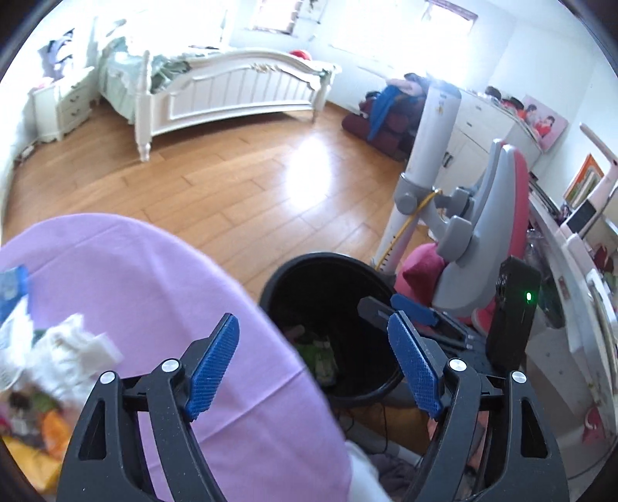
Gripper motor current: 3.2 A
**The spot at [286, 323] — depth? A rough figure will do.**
~23 in.

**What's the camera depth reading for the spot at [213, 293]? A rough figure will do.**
~8 in.

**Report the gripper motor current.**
3.2 A

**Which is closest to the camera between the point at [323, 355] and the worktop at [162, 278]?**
The worktop.

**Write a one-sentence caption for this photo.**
A two-fingered gripper with blue pads reaches out over a table with a purple cover and a black bin in a bright bedroom.

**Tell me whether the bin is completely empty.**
No, there is some rubbish inside the bin.

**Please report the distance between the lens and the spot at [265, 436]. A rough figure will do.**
~6 in.

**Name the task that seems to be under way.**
Clearing rubbish into a bin

